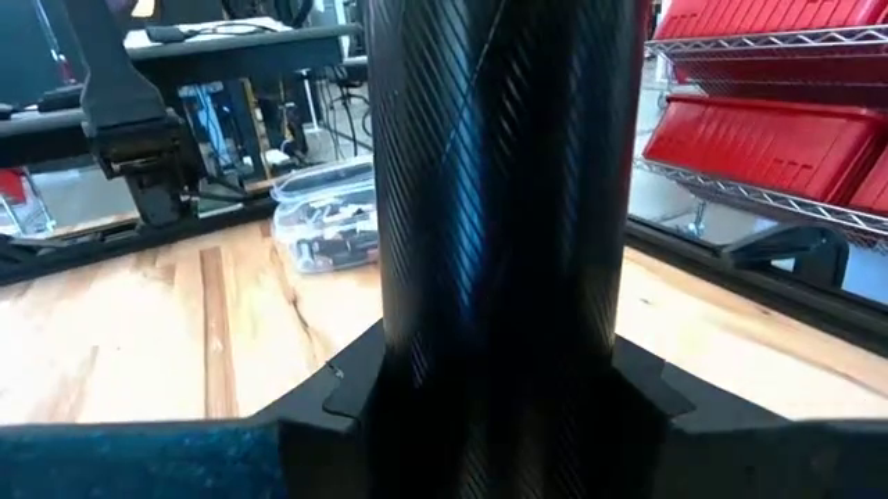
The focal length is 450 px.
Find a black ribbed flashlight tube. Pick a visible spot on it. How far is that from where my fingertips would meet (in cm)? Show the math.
Where the fingertips would meet: at (484, 325), depth ≈ 10.9 cm
Black ribbed flashlight tube: at (504, 76), depth ≈ 5.4 cm
Ahead = object depth - fingertip depth = 5.4 - 10.9 = -5.5 cm
Right of the fingertips ≈ -0.3 cm
Down from the fingertips ≈ -3.9 cm
Straight-line distance = √(ahead² + right² + down²) = √((-5.5)² + (-0.3)² + (-3.9)²) = 6.7 cm
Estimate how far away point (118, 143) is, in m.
0.45
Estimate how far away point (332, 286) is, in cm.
38.0
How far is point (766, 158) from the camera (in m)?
1.10
